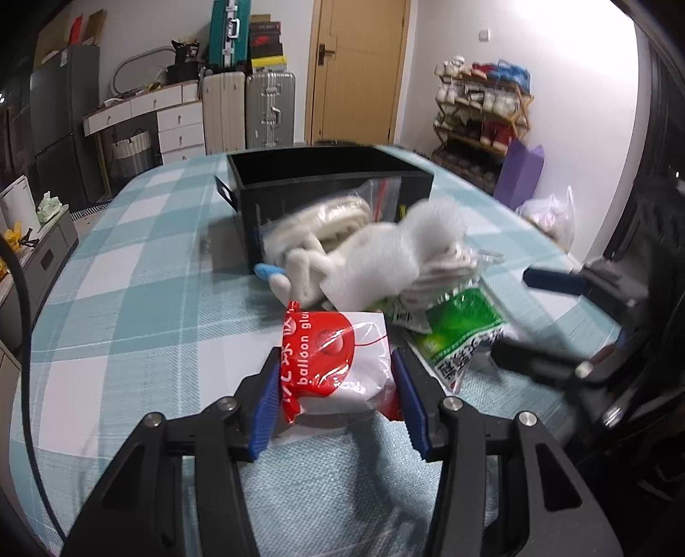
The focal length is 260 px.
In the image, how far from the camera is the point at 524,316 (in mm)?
196

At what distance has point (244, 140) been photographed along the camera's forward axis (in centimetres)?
160.8

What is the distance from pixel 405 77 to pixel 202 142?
200.3 cm

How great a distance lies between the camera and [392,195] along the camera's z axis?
199mm

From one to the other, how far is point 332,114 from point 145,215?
2.38m

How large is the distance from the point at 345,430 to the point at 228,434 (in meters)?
0.07

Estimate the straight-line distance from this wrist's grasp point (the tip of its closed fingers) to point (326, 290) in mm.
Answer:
35

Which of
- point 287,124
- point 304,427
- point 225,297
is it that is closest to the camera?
point 304,427

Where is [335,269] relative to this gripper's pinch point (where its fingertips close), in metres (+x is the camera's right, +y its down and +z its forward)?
(-0.003, -0.044, 0.029)

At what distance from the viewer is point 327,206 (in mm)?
182

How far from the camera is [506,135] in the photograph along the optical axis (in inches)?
43.15

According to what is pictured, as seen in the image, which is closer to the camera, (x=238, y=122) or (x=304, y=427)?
(x=304, y=427)

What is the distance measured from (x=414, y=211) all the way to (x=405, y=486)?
14.9 cm

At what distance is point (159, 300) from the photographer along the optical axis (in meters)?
0.17

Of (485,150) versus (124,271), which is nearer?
(124,271)

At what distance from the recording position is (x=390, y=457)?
11.1cm

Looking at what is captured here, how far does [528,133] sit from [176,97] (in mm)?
2307

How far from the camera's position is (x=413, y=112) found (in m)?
2.11

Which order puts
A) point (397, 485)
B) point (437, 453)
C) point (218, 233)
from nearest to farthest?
point (437, 453), point (397, 485), point (218, 233)

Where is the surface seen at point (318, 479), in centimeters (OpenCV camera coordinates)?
(-1.1, 9.3, 10.1)

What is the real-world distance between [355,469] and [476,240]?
0.942ft

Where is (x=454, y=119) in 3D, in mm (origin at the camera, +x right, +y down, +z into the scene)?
(787, -1148, 1444)

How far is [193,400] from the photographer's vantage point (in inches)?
4.80

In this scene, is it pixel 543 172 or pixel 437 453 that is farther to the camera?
pixel 543 172

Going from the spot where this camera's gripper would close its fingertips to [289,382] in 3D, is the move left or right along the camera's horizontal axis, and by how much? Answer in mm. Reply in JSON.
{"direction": "left", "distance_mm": 20}

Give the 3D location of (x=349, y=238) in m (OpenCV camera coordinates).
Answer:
(0.006, -0.031, 0.176)

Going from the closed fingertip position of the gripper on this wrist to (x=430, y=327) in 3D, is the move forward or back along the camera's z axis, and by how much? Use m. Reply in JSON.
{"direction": "forward", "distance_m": 0.033}
